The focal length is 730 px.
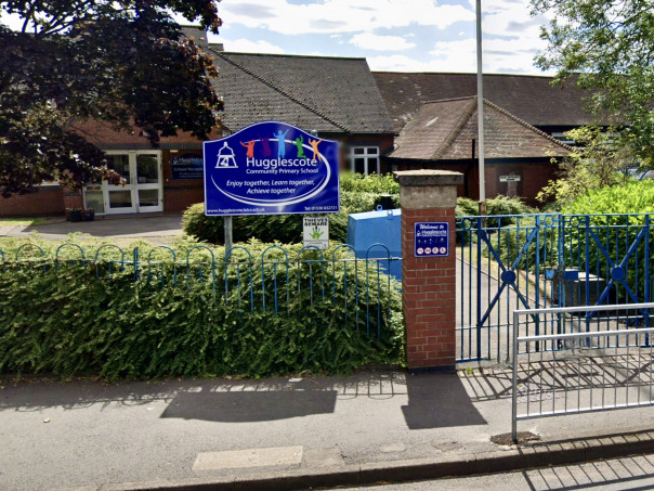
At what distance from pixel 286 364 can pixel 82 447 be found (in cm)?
215

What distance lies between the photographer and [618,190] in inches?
430

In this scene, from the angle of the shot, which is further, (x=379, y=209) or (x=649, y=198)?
(x=379, y=209)

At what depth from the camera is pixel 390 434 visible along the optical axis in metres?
5.94

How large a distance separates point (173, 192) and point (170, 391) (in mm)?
19928

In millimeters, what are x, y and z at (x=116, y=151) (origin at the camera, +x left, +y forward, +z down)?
(6977, 25315, -3145)

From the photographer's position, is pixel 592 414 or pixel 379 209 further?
pixel 379 209

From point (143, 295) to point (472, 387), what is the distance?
340 centimetres

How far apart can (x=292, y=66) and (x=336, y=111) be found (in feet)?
15.8

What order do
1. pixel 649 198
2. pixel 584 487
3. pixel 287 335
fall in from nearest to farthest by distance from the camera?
pixel 584 487 < pixel 287 335 < pixel 649 198

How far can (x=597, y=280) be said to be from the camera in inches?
316

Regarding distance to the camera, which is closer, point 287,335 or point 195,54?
point 287,335

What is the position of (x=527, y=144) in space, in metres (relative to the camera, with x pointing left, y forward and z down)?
(-6.79, 24.26, -3.41)

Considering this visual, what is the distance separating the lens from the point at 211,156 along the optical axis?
325 inches

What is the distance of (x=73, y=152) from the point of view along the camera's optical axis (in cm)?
1133

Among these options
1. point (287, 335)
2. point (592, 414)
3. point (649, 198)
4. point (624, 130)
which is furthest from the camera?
point (624, 130)

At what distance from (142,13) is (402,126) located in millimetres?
21446

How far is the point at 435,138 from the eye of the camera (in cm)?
2503

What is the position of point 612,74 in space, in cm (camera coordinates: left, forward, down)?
(-844, 2100, -508)

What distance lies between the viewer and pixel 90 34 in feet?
35.3

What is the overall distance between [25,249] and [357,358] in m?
3.57

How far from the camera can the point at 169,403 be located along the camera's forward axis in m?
6.78

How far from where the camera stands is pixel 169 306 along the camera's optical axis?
293 inches
